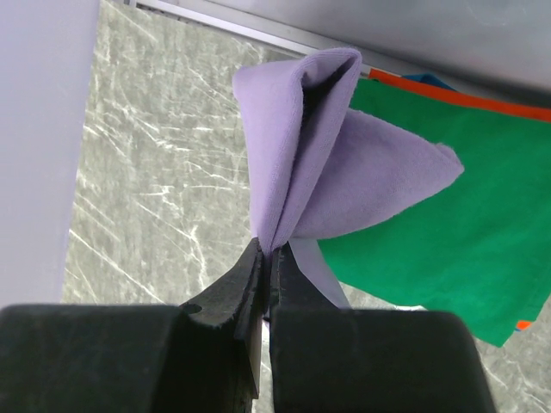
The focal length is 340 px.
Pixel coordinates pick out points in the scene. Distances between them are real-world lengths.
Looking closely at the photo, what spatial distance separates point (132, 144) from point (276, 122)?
14.94 inches

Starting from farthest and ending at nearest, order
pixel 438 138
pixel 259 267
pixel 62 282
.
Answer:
1. pixel 62 282
2. pixel 438 138
3. pixel 259 267

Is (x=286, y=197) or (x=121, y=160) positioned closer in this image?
(x=286, y=197)

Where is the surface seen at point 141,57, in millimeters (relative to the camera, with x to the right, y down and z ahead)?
(-175, -183, 416)

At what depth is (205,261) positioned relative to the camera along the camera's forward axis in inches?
18.12

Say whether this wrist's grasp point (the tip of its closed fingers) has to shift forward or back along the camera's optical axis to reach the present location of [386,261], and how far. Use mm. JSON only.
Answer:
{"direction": "forward", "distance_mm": 181}

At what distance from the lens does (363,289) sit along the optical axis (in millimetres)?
350

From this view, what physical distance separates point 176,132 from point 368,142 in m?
0.325

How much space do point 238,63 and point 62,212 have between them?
0.331 metres

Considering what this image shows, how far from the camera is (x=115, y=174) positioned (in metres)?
0.464

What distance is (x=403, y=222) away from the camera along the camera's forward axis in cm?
32.6

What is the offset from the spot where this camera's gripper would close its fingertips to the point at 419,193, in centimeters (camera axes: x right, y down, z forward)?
(7.2, -2.4, 1.6)

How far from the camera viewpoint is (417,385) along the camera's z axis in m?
0.030

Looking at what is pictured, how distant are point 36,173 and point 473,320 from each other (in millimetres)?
524

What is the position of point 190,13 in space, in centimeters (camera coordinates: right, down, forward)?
(-11.0, -23.0, 40.3)

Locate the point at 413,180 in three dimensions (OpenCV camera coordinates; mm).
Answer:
(63, -12, 163)

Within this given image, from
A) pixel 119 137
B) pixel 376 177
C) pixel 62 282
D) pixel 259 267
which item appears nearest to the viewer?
pixel 259 267

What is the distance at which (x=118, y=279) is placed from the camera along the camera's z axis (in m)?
0.506

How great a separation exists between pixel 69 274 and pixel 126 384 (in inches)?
23.69

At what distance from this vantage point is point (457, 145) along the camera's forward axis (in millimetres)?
306

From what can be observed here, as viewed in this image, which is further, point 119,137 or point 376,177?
point 119,137

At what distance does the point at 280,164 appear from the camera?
0.408ft

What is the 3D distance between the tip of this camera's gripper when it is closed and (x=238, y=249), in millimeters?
302

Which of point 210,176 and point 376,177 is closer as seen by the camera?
point 376,177

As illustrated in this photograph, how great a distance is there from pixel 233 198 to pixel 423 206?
22.3 cm

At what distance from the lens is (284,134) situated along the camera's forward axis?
0.122 meters

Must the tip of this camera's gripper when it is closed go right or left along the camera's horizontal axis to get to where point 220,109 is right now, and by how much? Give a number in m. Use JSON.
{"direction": "left", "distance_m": 0.069}
